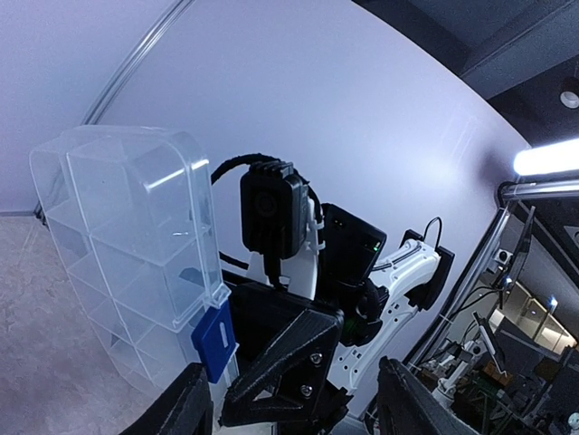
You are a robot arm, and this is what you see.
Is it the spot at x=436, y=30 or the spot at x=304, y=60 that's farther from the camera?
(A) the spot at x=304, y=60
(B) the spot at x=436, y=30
(B) the spot at x=436, y=30
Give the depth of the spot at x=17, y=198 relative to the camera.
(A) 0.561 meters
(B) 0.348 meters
(A) 0.561 meters
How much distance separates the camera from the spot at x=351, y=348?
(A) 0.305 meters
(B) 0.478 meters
(B) 0.478 meters
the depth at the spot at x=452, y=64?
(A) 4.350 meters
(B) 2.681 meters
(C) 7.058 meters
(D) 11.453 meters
(B) 2.681 meters
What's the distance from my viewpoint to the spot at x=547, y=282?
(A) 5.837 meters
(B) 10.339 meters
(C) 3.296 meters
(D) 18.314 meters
(C) 3.296 meters
